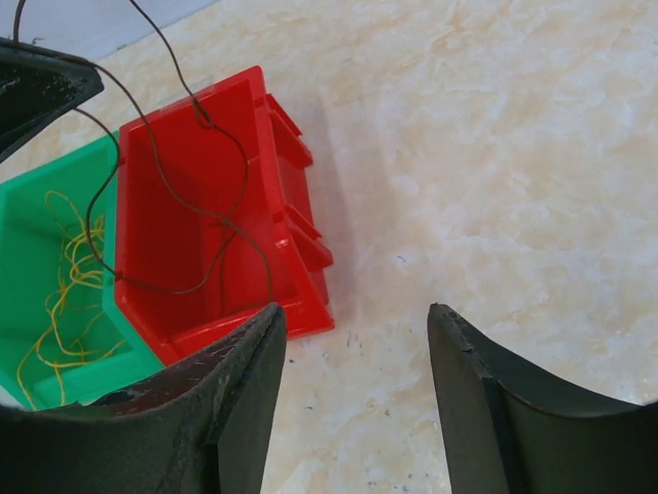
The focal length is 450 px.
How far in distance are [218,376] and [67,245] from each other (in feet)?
1.234

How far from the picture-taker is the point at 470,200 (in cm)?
29.7

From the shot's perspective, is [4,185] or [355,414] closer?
[355,414]

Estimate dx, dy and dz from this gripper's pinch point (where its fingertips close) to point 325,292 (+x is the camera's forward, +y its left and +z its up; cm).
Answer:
(16.3, 1.2, -1.0)

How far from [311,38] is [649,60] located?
277 millimetres

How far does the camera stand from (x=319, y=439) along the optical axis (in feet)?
0.933

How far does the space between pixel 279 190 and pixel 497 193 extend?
5.69 inches

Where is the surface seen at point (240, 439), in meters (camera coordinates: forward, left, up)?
(0.095, 0.018, -0.040)

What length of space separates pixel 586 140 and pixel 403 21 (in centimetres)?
19.1

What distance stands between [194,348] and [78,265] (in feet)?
0.499

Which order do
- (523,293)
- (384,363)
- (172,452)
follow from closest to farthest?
1. (172,452)
2. (523,293)
3. (384,363)

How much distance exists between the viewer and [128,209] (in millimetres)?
310

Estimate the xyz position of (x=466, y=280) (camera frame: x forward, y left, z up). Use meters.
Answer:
(0.280, -0.089, -0.021)

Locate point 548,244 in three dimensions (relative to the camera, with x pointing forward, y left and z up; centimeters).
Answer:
(26.6, -13.7, 0.2)

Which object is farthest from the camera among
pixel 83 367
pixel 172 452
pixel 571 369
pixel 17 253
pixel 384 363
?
pixel 17 253

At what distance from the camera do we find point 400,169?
329mm

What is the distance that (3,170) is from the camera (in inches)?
21.21

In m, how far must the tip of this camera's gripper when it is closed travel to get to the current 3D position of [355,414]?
0.157

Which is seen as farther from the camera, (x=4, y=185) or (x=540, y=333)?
(x=4, y=185)

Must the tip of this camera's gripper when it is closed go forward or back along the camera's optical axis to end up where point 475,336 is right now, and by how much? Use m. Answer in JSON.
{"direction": "back", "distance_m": 0.041}

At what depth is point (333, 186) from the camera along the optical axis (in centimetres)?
34.7

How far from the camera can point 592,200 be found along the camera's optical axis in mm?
264

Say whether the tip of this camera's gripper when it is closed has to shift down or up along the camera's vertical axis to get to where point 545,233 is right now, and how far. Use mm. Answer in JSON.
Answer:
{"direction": "up", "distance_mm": 30}

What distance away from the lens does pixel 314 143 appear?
1.213ft

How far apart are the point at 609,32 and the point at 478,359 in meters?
0.319

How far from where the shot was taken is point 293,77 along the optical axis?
1.331 feet

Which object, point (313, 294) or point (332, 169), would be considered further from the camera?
point (332, 169)
